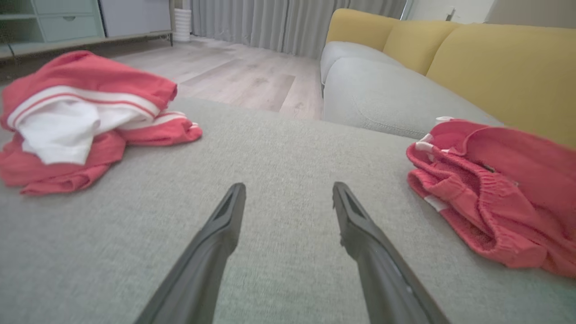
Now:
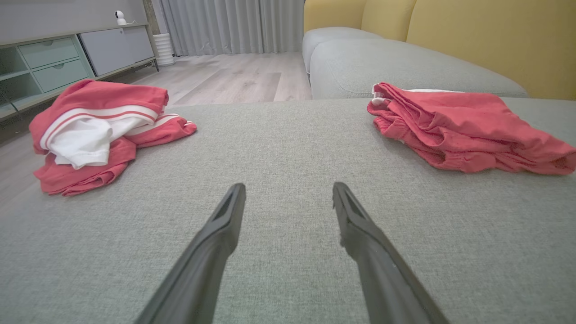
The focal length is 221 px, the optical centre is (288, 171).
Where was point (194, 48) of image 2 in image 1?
[213, 31]
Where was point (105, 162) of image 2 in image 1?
[82, 162]
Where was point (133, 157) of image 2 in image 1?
[119, 158]
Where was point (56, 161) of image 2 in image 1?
[24, 146]
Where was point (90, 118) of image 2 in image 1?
[76, 100]
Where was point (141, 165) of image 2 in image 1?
[126, 171]
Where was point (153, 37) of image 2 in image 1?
[174, 10]
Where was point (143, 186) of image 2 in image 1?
[122, 202]
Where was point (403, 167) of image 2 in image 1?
[436, 245]
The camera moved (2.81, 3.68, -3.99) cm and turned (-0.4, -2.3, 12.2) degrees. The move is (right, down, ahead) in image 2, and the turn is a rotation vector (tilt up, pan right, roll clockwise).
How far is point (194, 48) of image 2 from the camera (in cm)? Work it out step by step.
Match in image 1: (213, 31)
Lens distortion: small
With the camera's turn undone = (213, 31) rotated by (0.4, 2.3, -12.2) degrees = (195, 49)
Parallax in x = 195 - 194 = 1 px, too small to triangulate
Depth by eye ~ 340.3 cm
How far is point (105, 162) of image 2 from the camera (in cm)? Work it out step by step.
Match in image 1: (82, 162)
Lens distortion: too large to triangulate
Depth by eye ~ 22.2 cm
